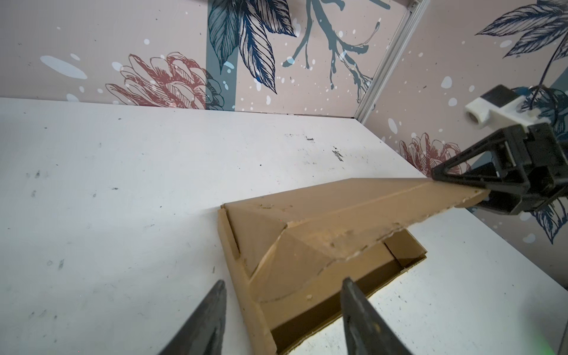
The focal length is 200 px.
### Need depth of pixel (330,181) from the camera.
46.9 centimeters

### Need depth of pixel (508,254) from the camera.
46.1 centimeters

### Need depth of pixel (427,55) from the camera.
66.5 centimeters

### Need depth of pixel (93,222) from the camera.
25.6 centimeters

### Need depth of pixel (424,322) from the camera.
28.4 centimeters

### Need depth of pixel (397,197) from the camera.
19.4 centimeters

